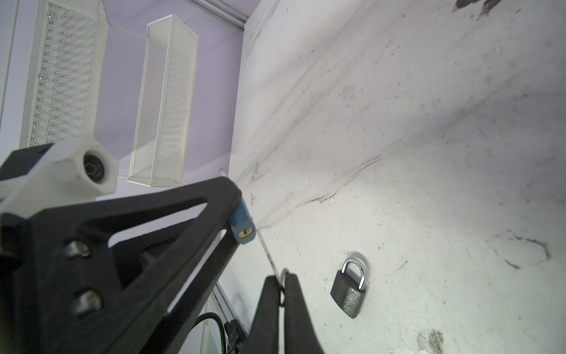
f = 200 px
Camera distance of the dark grey padlock at (348,293)? (in inches) Just the number. 7.9
Length of the dark grey padlock at (348,293)? (in inches) Just the number. 2.0
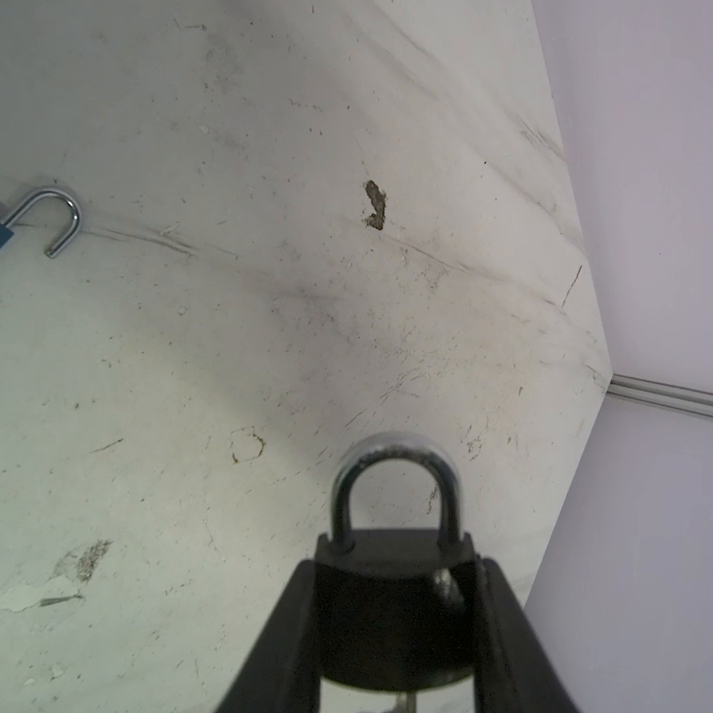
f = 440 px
Camera distance of the dark padlock at (394,581)? (in inches) Just the number. 3.2
